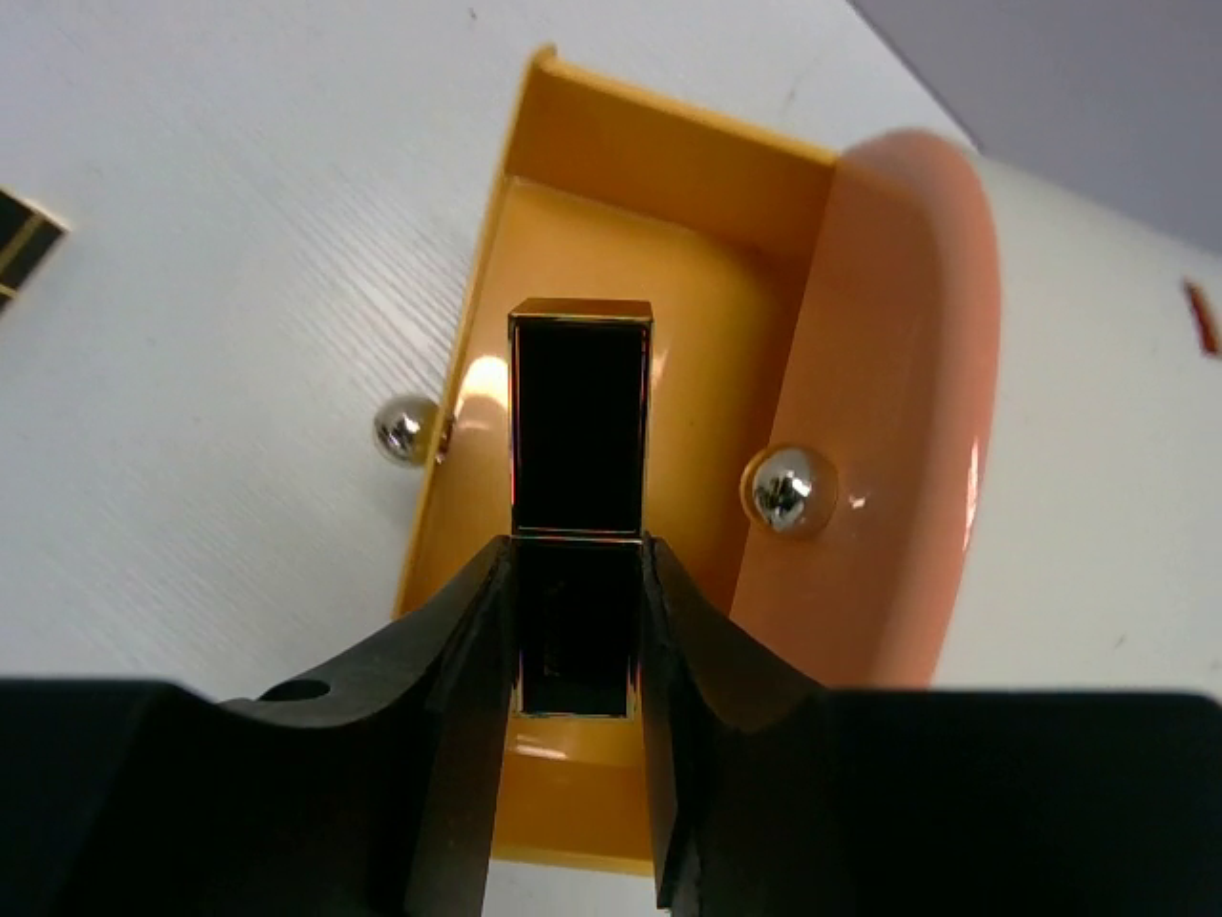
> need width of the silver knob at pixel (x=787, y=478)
0.021 m.
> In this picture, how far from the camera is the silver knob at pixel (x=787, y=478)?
0.171 m.
